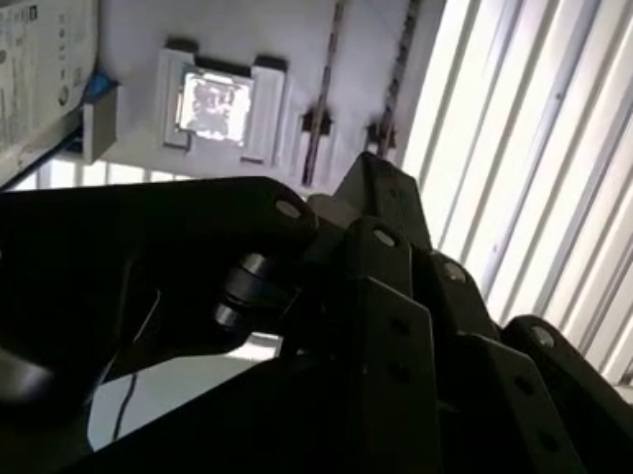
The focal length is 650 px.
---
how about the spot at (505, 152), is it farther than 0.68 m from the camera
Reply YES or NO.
NO

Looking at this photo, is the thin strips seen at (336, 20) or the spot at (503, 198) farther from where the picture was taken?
the spot at (503, 198)

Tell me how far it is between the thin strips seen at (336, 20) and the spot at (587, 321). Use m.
0.253 m

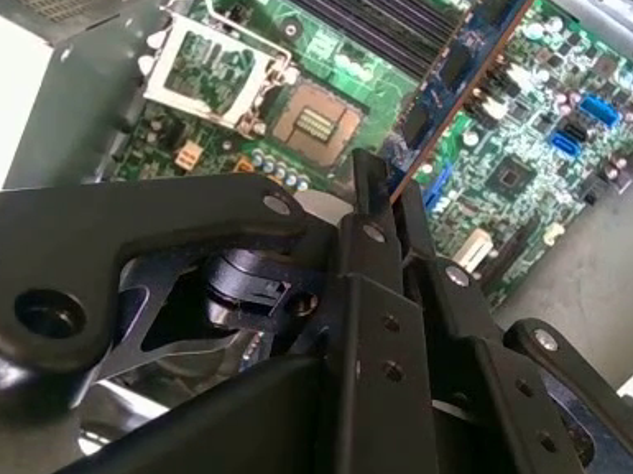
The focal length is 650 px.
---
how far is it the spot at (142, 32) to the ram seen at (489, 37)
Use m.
0.214 m

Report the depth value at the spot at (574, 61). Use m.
0.330 m

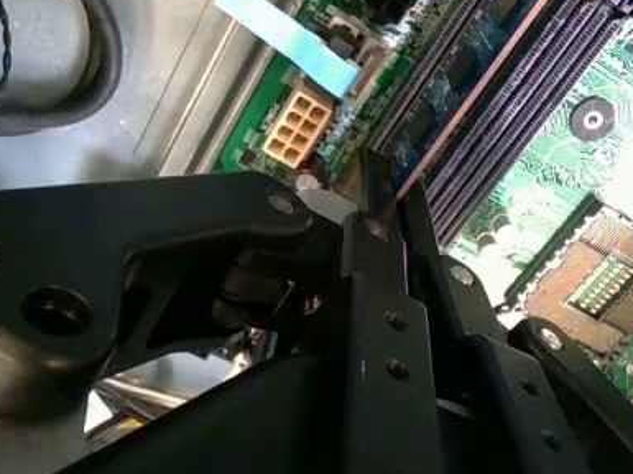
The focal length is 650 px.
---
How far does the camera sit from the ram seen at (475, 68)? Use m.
0.156 m

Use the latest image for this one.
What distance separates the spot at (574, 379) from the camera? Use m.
0.108 m

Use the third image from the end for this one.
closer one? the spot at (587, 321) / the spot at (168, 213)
the spot at (168, 213)

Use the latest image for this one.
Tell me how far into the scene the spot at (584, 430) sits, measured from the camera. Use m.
0.102 m

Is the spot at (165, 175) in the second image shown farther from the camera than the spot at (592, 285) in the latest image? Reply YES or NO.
YES

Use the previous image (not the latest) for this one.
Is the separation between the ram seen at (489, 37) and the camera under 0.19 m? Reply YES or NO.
YES

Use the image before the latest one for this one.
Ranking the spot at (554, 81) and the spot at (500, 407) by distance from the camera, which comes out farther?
the spot at (554, 81)

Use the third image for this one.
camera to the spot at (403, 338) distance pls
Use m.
0.091 m

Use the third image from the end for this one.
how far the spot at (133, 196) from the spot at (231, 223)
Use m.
0.015 m

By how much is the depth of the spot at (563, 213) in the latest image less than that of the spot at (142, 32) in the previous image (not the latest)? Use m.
0.127 m

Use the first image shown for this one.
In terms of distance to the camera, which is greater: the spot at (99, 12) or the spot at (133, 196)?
the spot at (99, 12)

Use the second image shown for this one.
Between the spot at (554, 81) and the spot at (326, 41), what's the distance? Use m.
0.123 m

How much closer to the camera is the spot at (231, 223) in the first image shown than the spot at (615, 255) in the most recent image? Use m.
0.082 m

